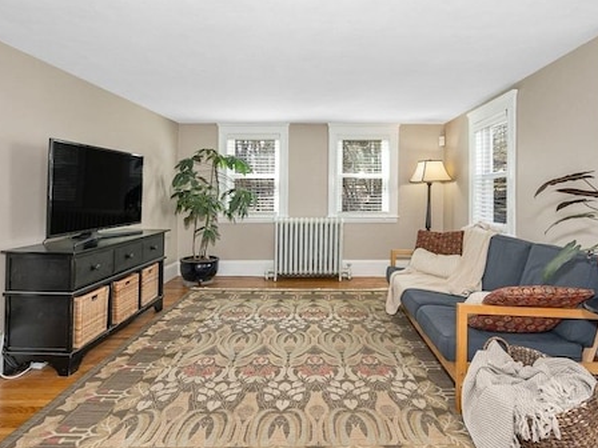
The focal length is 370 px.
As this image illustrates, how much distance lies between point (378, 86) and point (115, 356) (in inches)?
125

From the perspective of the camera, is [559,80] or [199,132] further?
[199,132]

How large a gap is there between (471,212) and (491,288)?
1.60 metres

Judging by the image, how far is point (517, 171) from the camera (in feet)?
10.8

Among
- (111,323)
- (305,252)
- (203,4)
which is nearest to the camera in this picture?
(203,4)

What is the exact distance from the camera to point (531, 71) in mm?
2871

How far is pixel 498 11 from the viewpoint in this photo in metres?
1.93

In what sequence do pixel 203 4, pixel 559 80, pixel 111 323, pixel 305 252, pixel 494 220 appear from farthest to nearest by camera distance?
1. pixel 305 252
2. pixel 494 220
3. pixel 111 323
4. pixel 559 80
5. pixel 203 4

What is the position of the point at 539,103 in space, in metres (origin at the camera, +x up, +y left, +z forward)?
(1.02, -2.03, 2.85)

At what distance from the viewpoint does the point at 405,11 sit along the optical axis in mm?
1971

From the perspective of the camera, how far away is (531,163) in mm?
3018

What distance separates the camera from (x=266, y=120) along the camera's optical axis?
5.10 meters

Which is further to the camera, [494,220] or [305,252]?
[305,252]

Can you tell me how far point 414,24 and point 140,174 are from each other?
3041 mm

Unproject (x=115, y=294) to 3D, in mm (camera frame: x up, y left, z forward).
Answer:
(-558, 1477, 3191)

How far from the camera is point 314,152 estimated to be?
5340mm

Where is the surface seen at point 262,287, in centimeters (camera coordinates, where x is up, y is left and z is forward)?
(-81, 45, 492)

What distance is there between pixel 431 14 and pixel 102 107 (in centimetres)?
327

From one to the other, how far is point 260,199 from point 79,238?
2594 mm

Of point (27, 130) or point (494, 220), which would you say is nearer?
point (27, 130)

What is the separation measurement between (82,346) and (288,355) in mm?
1451

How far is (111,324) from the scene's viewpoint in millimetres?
3184

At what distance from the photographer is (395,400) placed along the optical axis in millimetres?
2225
